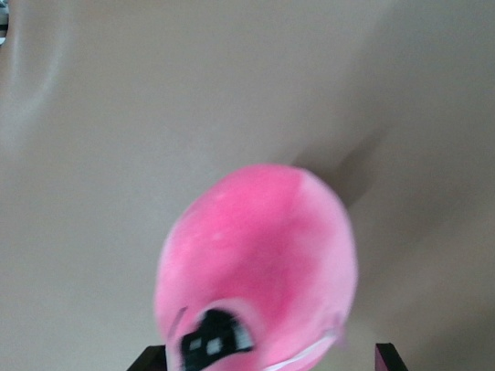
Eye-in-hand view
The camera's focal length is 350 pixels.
**How far does the arm still need to advance before the fingertips are even with the pink toy near (x=258, y=265)? Round it.**
11cm

**Can you see if the pink toy near (x=258, y=265) is left of the fingertips? Return a boolean.**
true

